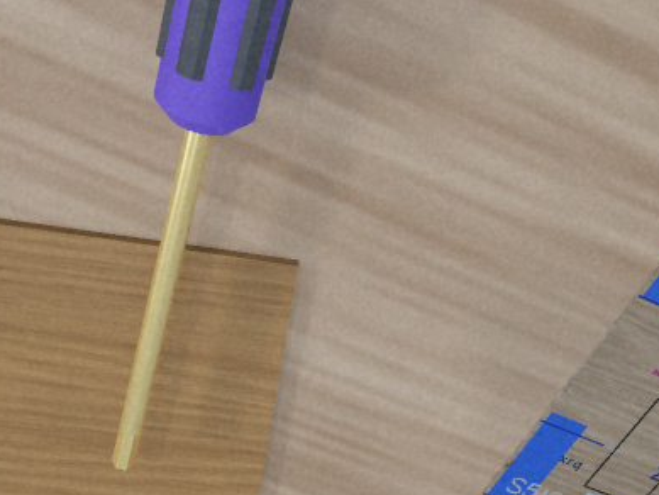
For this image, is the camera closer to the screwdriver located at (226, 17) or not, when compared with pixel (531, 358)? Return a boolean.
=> true
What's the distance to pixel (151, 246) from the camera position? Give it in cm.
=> It's 17.1 centimeters away.
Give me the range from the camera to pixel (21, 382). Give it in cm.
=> That's 18.7 centimeters.
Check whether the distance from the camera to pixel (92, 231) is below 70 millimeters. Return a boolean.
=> false
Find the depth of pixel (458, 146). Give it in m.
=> Roughly 0.163 meters.
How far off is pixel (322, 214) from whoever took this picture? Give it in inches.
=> I'd say 6.7 inches.
